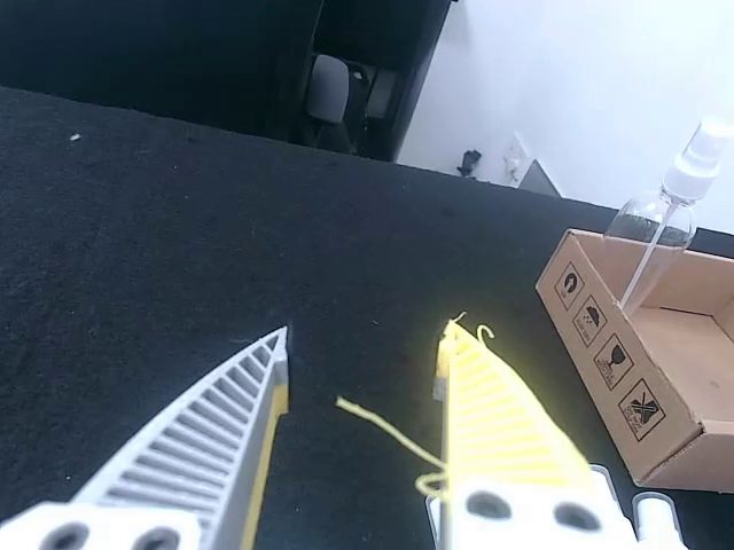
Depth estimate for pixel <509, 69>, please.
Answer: 152.7 cm
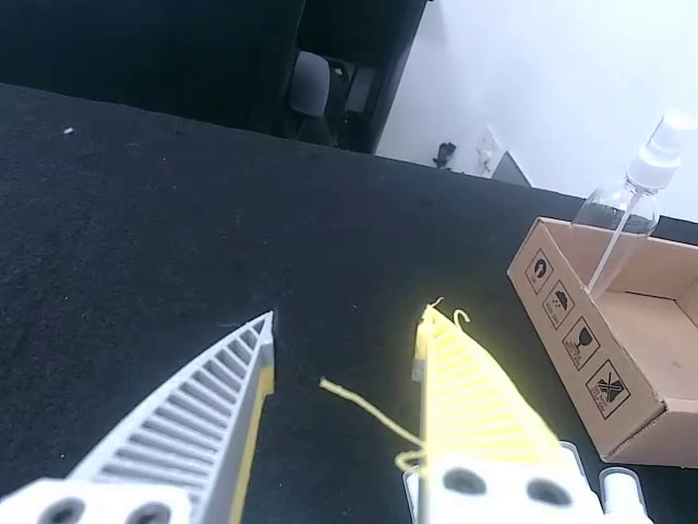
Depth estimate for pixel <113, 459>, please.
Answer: 7.7 cm
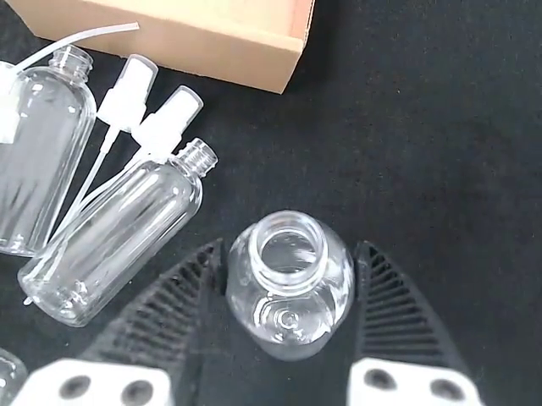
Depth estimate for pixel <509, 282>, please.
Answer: 24.8 cm
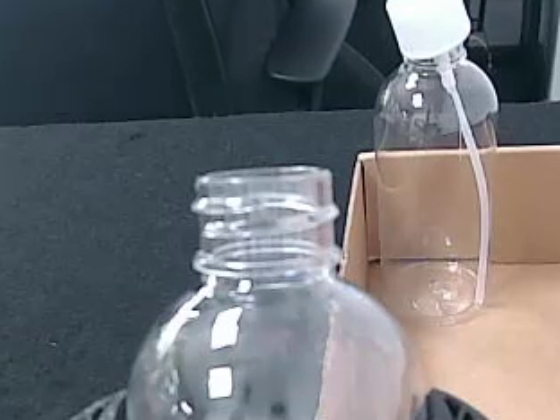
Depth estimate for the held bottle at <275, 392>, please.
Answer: 10.8 cm
